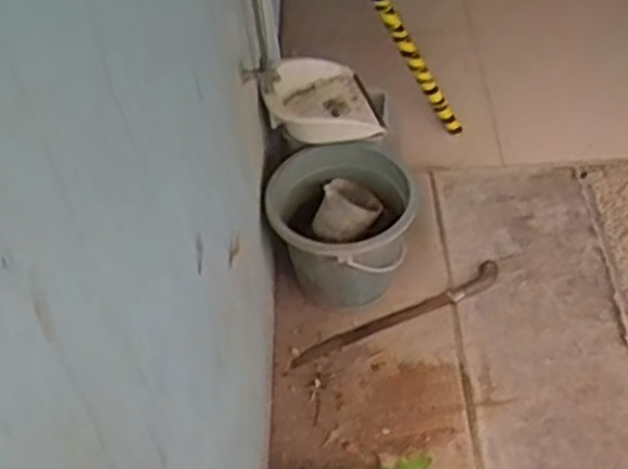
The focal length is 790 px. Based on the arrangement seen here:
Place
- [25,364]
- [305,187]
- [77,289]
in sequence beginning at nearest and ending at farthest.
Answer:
[25,364] → [77,289] → [305,187]

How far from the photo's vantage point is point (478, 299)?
1.811 m

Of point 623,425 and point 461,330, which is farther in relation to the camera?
point 461,330

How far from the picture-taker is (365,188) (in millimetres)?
1733

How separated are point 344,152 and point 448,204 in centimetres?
39.6

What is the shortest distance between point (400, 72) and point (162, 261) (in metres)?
1.624

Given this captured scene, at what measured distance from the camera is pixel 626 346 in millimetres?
1696

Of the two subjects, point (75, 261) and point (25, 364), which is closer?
point (25, 364)

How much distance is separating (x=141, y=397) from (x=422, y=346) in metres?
1.110

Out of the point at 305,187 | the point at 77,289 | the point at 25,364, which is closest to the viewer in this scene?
the point at 25,364

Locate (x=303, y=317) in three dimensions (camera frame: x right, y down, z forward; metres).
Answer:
(-0.023, 0.188, 1.783)

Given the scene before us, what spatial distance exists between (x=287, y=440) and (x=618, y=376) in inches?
27.82

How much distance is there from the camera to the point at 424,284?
1.832 m

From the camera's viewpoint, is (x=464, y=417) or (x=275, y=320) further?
(x=275, y=320)

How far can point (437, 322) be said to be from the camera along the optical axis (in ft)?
5.855

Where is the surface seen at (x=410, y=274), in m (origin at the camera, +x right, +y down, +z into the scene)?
(0.225, 0.093, 1.837)

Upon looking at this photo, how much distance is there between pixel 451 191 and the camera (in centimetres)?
197.5

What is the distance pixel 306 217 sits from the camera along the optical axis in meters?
1.764

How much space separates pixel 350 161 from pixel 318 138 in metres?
0.084

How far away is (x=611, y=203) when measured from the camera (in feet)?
6.502

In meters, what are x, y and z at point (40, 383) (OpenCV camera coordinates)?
(-0.165, 0.090, 0.480)

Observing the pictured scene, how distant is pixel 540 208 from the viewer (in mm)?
1919

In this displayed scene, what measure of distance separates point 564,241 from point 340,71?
0.677 m
